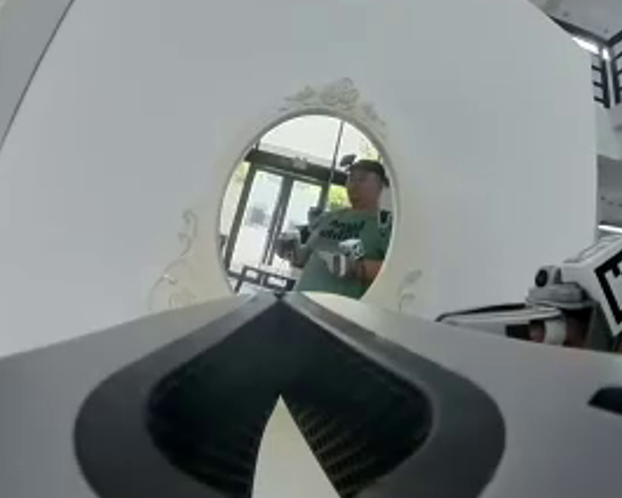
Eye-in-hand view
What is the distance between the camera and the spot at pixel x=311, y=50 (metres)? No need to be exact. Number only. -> 0.93
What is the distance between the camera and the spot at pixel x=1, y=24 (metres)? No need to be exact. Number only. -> 0.64
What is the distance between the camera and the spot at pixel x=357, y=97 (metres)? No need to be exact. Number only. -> 0.88
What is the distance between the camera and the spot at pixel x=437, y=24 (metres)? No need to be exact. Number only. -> 0.96
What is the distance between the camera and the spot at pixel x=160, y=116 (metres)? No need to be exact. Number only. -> 0.90
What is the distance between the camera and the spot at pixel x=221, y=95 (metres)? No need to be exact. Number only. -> 0.91
